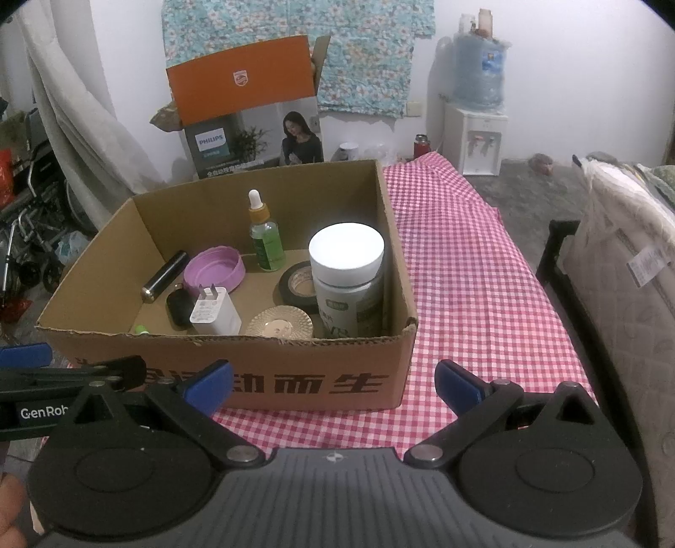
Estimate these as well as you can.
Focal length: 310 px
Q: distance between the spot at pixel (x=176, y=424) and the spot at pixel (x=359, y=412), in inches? 7.2 in
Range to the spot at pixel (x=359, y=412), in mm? 225 mm
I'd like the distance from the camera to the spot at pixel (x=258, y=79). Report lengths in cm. 74.7 cm
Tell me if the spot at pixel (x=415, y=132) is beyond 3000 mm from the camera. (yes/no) no
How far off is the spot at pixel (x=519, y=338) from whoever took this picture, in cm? 25.0 cm
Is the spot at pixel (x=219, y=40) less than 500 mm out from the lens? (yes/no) no
